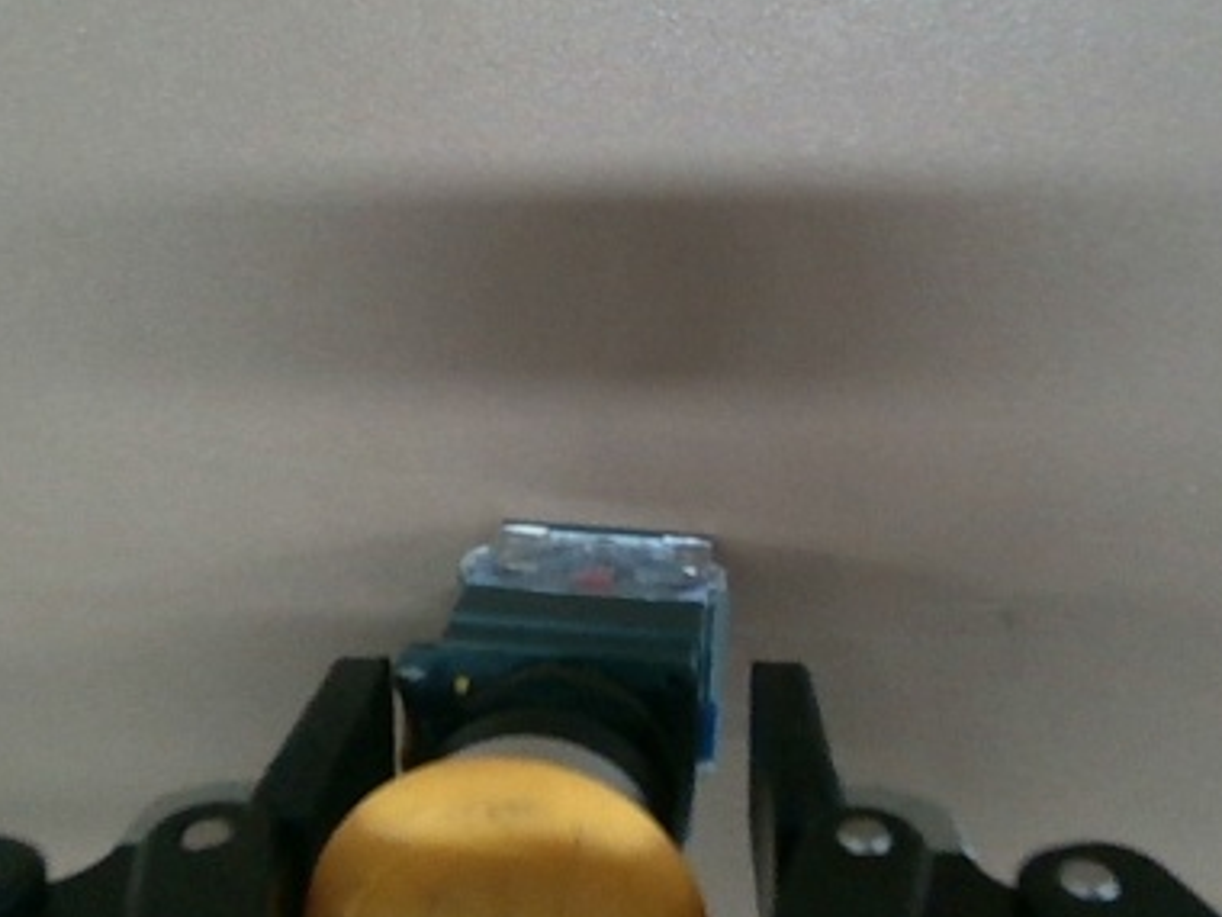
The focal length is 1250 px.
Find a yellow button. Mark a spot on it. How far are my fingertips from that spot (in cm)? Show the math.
Where the fingertips would meet: at (579, 735), depth ≈ 16.4 cm
Yellow button: at (500, 902), depth ≈ 11.3 cm
Ahead = object depth - fingertip depth = 11.3 - 16.4 = -5.1 cm
Right of the fingertips ≈ -0.4 cm
Down from the fingertips ≈ -0.3 cm
Straight-line distance = √(ahead² + right² + down²) = √((-5.1)² + (-0.4)² + (-0.3)²) = 5.1 cm
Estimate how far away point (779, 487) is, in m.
0.18
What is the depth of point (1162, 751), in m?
0.19
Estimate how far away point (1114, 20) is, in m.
0.17
